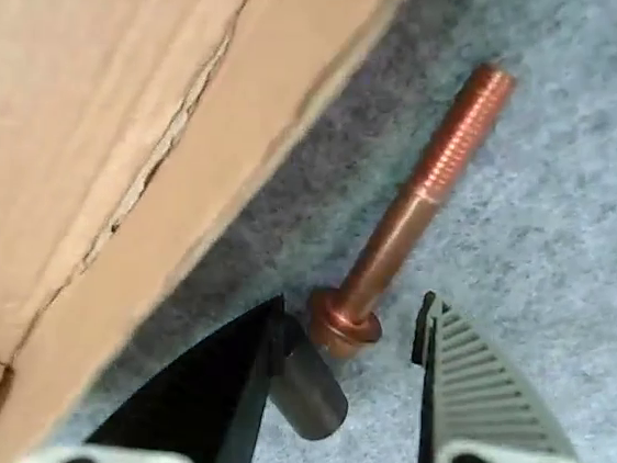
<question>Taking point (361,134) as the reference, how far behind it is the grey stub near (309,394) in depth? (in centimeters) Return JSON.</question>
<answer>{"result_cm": 2.8}</answer>
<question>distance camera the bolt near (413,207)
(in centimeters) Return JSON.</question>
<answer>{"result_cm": 11.1}</answer>
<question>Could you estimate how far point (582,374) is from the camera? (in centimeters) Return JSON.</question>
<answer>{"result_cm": 16.3}</answer>
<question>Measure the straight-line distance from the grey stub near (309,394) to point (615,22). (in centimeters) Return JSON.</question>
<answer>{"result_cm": 10.7}</answer>
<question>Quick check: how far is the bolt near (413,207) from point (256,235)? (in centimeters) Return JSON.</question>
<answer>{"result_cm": 3.6}</answer>
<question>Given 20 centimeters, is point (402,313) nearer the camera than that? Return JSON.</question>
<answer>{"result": true}</answer>
